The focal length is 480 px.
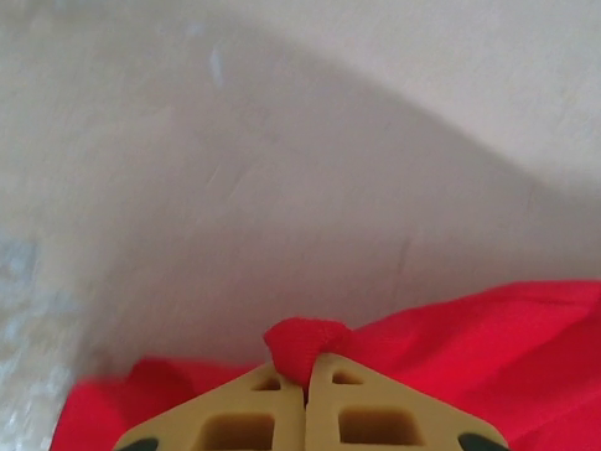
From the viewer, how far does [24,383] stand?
0.573ft

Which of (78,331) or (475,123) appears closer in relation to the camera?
(78,331)

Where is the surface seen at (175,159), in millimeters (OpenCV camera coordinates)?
(-48, -25, 183)

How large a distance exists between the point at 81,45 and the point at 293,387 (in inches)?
5.83

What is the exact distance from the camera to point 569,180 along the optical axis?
0.813 feet

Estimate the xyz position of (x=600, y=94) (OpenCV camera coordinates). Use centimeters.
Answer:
(15.8, -6.9, 24.9)

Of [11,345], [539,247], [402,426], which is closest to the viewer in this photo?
[402,426]

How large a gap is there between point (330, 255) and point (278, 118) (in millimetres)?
62

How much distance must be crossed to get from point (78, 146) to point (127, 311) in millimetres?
64

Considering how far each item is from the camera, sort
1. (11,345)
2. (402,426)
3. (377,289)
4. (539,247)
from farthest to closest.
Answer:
(539,247) → (377,289) → (11,345) → (402,426)

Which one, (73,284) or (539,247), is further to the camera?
(539,247)

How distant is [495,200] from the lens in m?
0.234

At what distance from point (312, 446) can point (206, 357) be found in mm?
141

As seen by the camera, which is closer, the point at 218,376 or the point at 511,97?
the point at 218,376

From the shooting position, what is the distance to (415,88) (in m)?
0.213

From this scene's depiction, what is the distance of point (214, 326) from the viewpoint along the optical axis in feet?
0.641

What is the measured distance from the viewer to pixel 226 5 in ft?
0.599

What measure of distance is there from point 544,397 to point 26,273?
8.71 inches

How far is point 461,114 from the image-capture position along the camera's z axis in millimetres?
222

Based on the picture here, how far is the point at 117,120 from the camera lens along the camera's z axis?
17.5cm

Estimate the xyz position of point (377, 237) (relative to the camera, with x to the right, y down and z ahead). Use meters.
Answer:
(0.034, 0.005, 0.215)

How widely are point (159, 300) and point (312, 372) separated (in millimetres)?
118

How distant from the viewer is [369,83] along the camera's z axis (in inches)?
8.10
